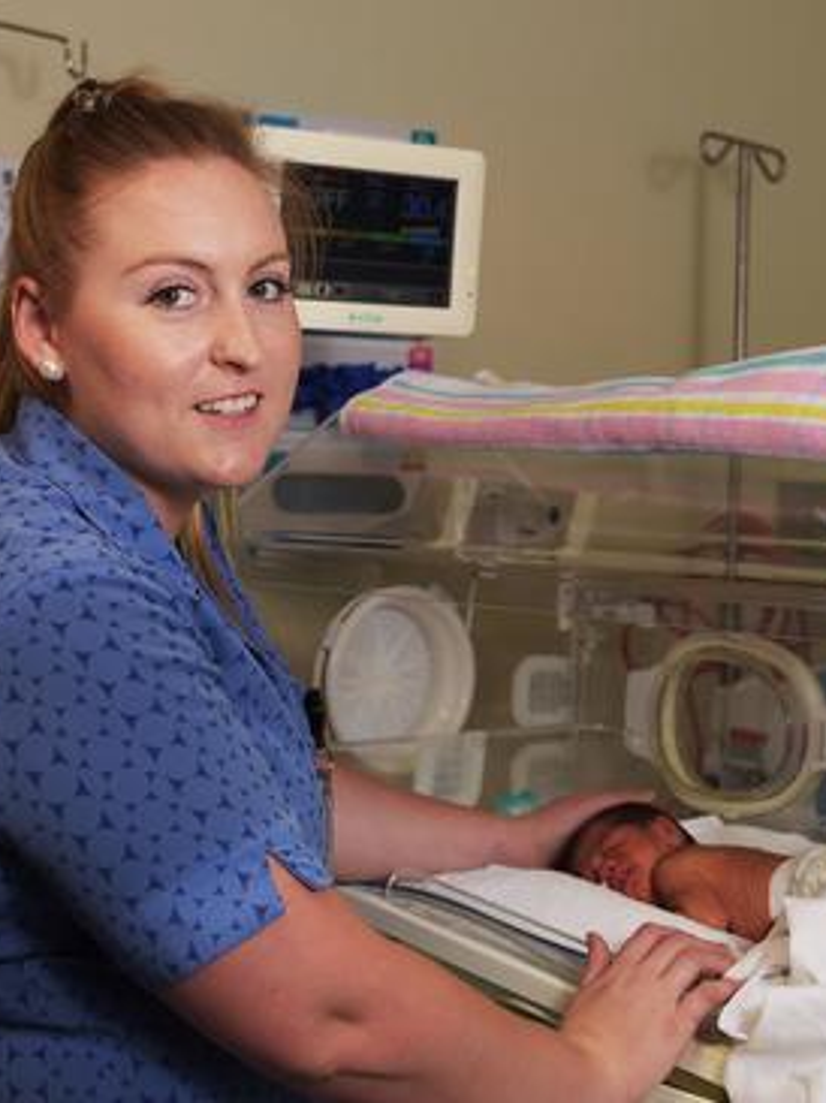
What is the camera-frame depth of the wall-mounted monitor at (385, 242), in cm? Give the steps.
Opposite edges: (268, 157), (484, 157)
Real size across the line of sight ≈ 25.9 cm
Apparent size = 484 − 268 = 216 px
Focal length ≈ 1870 px
Distance from the camera = focal length × real size / apparent size = 1870 × 25.9 / 216 = 224.2 cm
